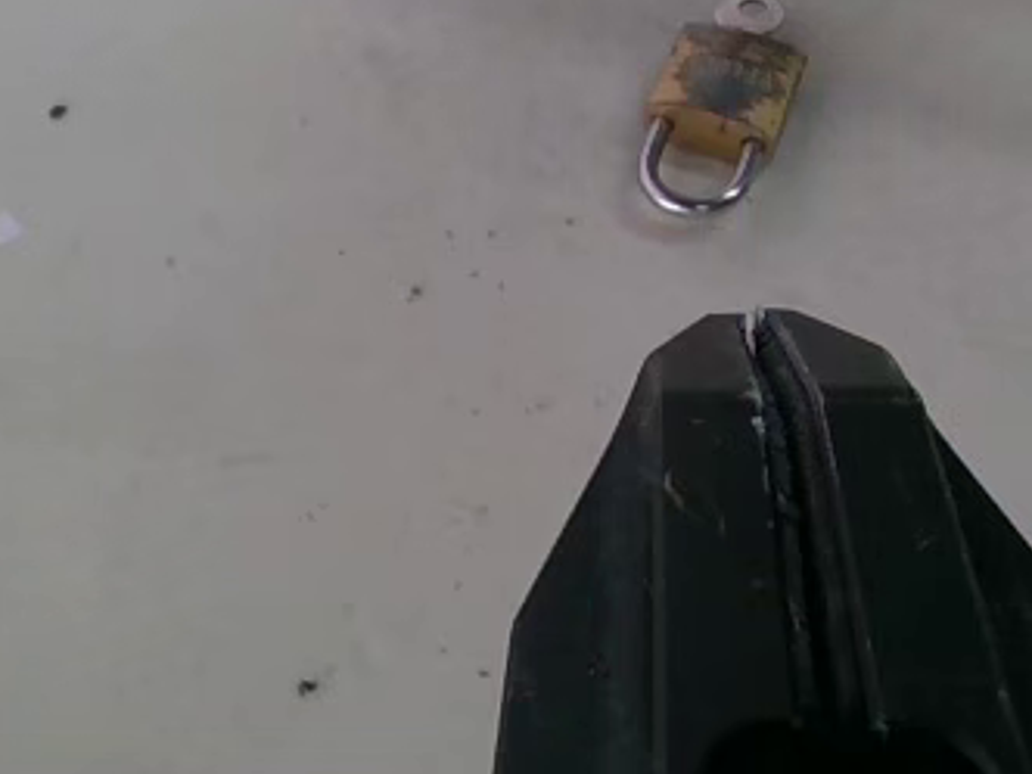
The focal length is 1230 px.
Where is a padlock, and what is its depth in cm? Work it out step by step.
Pixel: (732, 82)
Endpoints: (650, 94), (776, 148)
Span in pixels = sqrt((776 - 650)^2 + (148 - 94)^2) = 137 px
Physical span: about 2.4 cm
Distance = focal length * physical span / span in pixels = 1230 * 2.4 / 137 = 21.5 cm
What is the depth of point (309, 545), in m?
0.17
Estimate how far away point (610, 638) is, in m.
0.07
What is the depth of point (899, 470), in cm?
7.2
